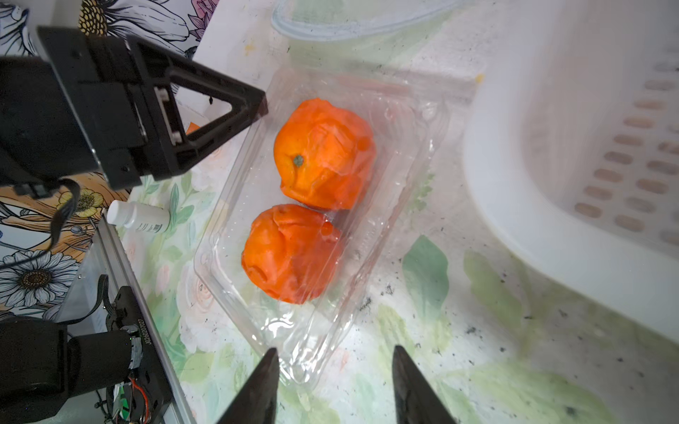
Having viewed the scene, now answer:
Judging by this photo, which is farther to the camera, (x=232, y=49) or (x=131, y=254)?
(x=131, y=254)

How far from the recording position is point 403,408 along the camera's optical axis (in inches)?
3.10

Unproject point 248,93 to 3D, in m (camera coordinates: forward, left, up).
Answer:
(0.183, 0.065, 0.091)

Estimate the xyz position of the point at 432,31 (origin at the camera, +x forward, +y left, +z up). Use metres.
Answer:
(0.192, -0.080, 0.142)

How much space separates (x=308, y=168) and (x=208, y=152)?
7.3cm

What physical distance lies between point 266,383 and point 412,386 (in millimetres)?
45

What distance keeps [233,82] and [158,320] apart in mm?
306

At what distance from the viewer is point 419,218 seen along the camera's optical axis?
0.172 meters

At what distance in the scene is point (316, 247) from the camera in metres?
0.167

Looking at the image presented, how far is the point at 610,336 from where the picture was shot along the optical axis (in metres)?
0.118

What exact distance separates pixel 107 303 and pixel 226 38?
1.347ft

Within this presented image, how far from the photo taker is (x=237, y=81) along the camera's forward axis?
6.89 inches

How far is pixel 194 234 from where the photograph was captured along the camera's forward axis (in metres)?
0.307

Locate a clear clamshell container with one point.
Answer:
(415, 121)

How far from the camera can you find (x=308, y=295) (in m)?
0.172

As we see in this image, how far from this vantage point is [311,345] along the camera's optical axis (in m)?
0.198

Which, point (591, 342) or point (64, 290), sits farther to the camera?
point (64, 290)

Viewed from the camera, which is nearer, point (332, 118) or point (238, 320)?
point (332, 118)
